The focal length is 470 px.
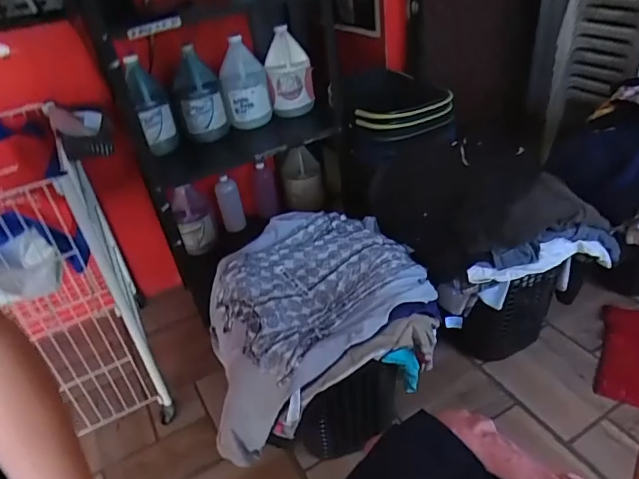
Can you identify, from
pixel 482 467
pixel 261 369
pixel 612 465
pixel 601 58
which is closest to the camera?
pixel 482 467

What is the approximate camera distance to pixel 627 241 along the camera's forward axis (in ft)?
4.29

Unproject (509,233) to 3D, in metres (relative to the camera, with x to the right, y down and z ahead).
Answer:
(0.435, -0.013, 1.088)

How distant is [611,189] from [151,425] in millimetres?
1410

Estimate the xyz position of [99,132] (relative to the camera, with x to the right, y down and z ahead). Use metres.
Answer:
(-0.561, -0.273, 1.209)

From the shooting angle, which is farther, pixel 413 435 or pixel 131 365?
pixel 131 365

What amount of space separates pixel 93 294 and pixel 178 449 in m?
0.48

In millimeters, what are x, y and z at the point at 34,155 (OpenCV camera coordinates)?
(-682, -200, 1138)

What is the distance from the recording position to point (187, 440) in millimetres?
1288

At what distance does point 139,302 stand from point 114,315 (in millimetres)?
636

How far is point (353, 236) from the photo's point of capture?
120.8 centimetres

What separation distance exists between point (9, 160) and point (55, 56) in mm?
434

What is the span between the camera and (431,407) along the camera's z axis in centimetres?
128.2

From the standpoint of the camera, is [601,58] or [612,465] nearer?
[612,465]

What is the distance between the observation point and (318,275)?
1.14 metres

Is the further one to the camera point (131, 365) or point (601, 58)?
point (601, 58)

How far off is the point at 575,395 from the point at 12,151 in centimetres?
156.0

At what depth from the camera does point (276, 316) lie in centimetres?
102.8

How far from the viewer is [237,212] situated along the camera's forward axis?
1.76m

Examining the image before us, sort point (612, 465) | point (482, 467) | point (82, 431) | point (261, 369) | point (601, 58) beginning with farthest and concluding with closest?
1. point (601, 58)
2. point (82, 431)
3. point (612, 465)
4. point (261, 369)
5. point (482, 467)

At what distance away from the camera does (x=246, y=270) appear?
1184mm

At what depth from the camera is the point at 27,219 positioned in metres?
1.09

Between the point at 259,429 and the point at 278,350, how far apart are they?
15.2 cm
